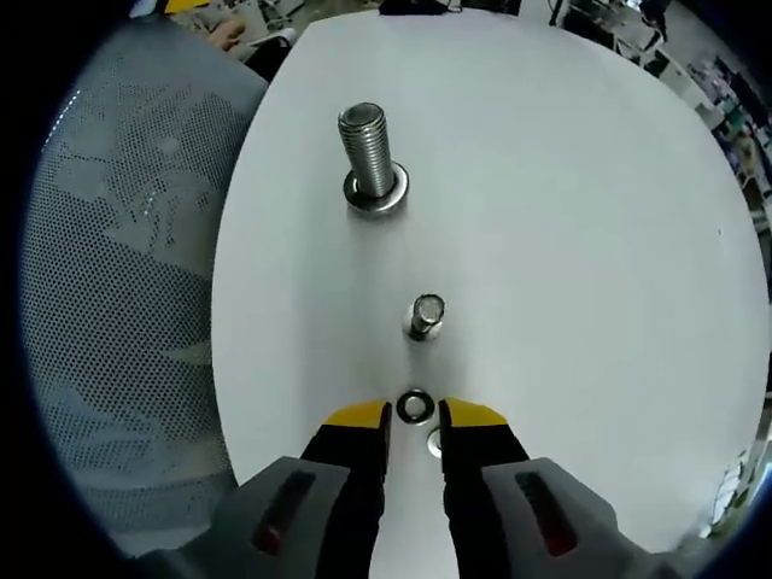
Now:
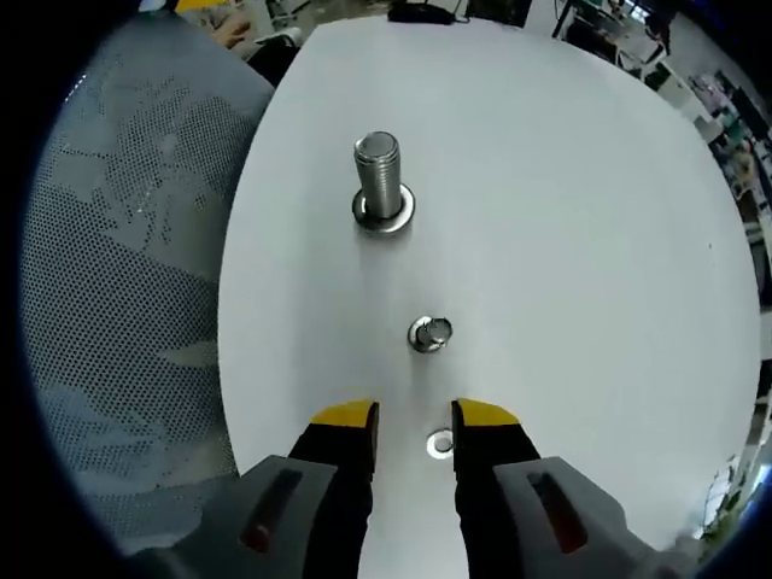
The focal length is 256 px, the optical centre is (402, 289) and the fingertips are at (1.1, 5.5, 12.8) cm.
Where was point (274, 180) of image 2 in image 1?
[267, 168]
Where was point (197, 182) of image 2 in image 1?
[199, 183]
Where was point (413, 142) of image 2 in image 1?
[407, 128]
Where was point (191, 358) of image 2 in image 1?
[188, 355]
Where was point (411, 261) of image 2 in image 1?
[406, 241]
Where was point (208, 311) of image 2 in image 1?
[203, 307]
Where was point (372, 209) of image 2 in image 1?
[362, 186]
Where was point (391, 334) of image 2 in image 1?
[385, 322]
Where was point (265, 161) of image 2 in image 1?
[261, 151]
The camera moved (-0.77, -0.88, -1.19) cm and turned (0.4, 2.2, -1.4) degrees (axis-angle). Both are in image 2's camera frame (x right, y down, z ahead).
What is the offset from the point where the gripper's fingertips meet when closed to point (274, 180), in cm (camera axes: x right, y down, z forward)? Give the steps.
Match in image 1: (267, 168)
Lens distortion: too large to triangulate
Depth by eye ~ 17.3 cm
Right of the camera ~ -10.3 cm
Down from the camera ~ -8.8 cm
Offset = (right, down, depth) - fingertips = (-10.3, -8.8, 17.3) - (1.1, 5.5, 12.8) = (-11.4, -14.3, 4.5) cm
Between the fingers? no
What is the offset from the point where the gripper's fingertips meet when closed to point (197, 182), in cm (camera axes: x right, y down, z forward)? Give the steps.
Match in image 1: (199, 183)
Lens distortion: too large to triangulate
Depth by eye ~ 16.7 cm
Right of the camera ~ -19.4 cm
Down from the camera ~ -10.2 cm
Offset = (right, down, depth) - fingertips = (-19.4, -10.2, 16.7) - (1.1, 5.5, 12.8) = (-20.5, -15.7, 3.9) cm
Between the fingers? no
